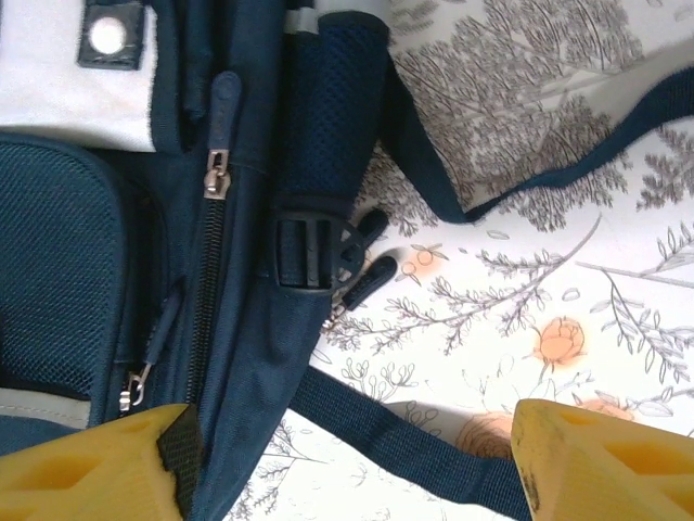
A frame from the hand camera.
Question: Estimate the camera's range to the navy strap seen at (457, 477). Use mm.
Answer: 180

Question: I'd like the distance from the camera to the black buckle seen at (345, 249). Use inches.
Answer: 6.6

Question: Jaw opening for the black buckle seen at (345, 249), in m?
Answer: 0.037

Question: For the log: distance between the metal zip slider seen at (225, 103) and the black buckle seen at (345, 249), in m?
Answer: 0.071

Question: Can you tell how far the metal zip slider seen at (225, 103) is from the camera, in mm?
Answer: 158

